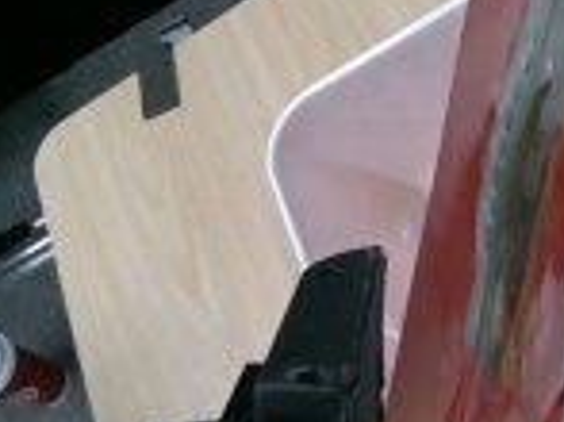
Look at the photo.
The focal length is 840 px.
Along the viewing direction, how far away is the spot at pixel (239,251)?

0.398 m

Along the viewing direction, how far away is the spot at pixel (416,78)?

0.299 m

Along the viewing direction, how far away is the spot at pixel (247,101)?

0.434 m

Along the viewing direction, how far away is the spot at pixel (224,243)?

0.405 m

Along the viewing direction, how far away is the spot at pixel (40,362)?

1.247 m

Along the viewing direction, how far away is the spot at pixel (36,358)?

1.245 m

